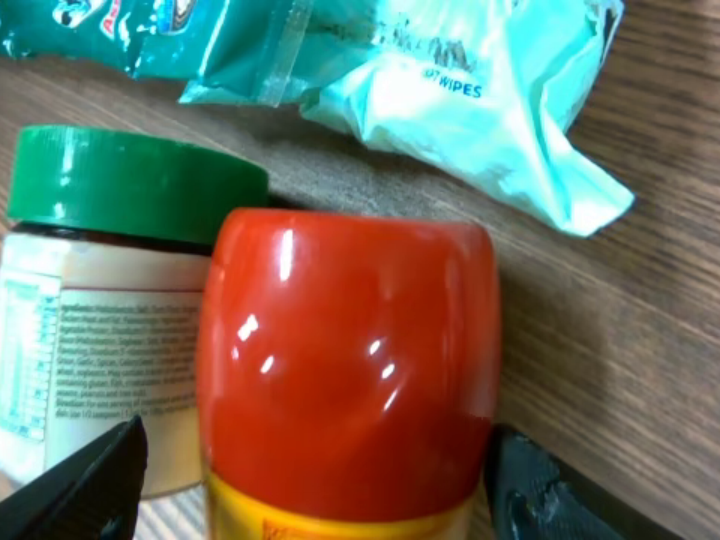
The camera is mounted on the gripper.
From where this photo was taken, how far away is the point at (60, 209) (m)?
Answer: Roughly 0.097 m.
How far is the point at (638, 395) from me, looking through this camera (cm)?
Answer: Roughly 11.1 cm.
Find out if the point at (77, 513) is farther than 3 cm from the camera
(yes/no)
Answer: Yes.
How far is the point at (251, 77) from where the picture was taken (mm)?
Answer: Roughly 109 mm.
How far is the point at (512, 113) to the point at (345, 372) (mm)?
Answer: Roughly 52 mm.
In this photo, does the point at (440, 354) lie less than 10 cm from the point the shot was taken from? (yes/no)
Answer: Yes.
